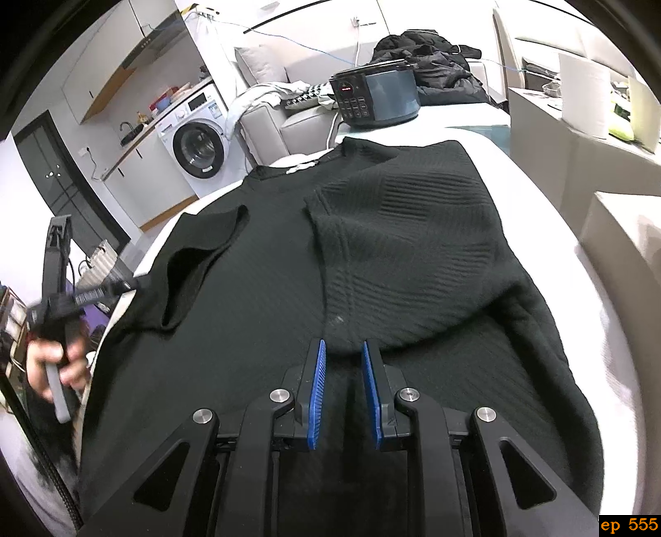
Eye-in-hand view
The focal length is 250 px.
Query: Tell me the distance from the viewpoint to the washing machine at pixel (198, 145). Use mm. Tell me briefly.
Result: Depth: 1601 millimeters.
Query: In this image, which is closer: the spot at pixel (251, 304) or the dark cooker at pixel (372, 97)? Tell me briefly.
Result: That's the spot at pixel (251, 304).
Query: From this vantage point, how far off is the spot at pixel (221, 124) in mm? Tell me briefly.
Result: Roughly 1471 millimeters.
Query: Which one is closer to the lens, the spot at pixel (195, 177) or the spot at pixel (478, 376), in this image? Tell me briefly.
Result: The spot at pixel (478, 376) is nearer.
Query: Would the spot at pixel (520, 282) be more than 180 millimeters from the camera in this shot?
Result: No
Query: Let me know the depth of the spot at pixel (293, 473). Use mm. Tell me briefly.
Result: Estimated at 119 millimeters.
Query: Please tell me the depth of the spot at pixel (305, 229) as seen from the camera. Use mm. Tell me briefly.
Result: That's 257 millimeters.
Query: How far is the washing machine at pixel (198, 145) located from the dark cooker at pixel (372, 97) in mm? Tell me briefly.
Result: 1664 millimeters
